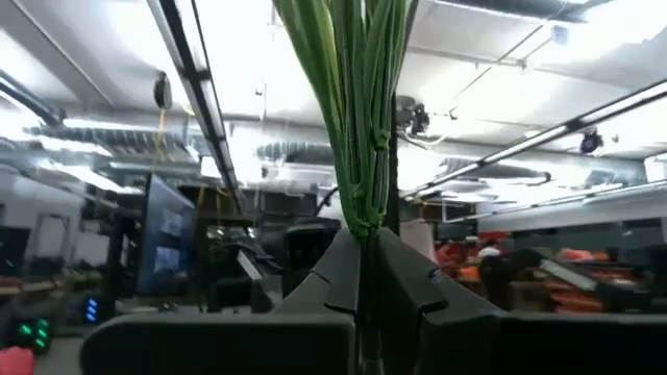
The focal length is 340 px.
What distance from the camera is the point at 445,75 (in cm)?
359.2

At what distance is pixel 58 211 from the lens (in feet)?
15.666

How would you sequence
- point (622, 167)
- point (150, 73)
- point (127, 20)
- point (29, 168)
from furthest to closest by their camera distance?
point (622, 167), point (29, 168), point (150, 73), point (127, 20)

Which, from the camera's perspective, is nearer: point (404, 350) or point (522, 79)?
point (404, 350)

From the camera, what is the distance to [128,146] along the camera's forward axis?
14.993 ft

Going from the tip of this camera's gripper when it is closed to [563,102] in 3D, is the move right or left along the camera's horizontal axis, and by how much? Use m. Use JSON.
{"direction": "right", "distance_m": 2.654}

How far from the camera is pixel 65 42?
316.4 cm

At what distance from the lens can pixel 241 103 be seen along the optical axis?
13.124ft

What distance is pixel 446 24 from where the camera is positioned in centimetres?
294.1

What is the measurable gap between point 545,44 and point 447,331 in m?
3.841

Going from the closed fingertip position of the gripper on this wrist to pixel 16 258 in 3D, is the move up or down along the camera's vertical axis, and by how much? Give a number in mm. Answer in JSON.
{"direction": "down", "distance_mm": 827}

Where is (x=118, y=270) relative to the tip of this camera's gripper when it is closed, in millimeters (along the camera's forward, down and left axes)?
(1132, 276, 818)

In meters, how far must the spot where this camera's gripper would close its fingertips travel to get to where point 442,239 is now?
5.882

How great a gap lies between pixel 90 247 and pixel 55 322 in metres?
1.060

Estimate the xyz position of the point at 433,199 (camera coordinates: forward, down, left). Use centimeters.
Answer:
(577.7, 14.8, -165.4)

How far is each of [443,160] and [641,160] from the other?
3.109 metres

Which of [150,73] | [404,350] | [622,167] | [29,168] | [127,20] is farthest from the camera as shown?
[622,167]

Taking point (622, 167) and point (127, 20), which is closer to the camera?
point (127, 20)

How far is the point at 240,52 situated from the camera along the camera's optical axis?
3.165 m

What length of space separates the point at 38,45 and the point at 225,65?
1763mm

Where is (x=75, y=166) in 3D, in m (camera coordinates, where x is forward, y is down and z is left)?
(4.872, -0.360, 3.800)

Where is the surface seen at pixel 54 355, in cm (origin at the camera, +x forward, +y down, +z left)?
(403.5, 199.0, 339.6)

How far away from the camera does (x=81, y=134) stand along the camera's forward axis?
14.174 feet

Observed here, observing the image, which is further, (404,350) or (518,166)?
(518,166)

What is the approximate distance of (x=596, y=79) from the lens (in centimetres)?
352.2

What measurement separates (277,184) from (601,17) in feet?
13.819

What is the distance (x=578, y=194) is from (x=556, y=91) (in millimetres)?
2461
